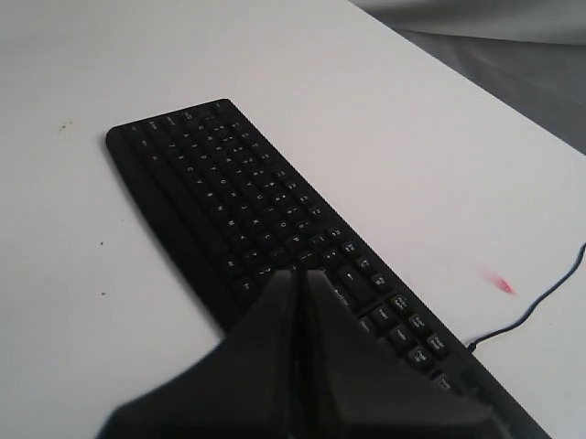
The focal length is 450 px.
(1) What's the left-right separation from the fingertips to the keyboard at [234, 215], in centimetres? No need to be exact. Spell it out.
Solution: five centimetres left
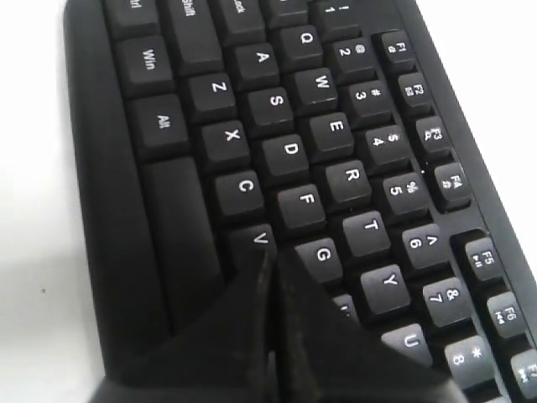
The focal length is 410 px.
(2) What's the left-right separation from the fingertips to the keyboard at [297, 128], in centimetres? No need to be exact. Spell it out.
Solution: one centimetre right
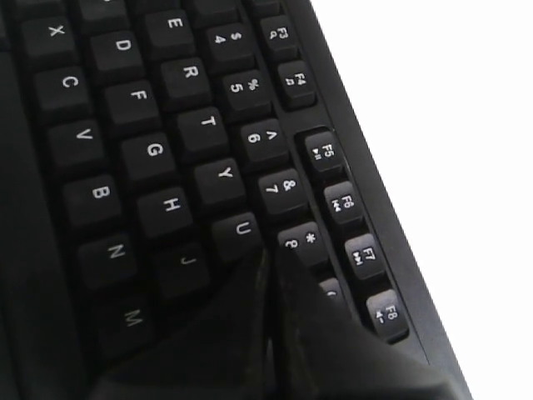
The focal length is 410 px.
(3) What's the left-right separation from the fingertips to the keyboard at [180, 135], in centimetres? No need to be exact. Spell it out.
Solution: three centimetres left
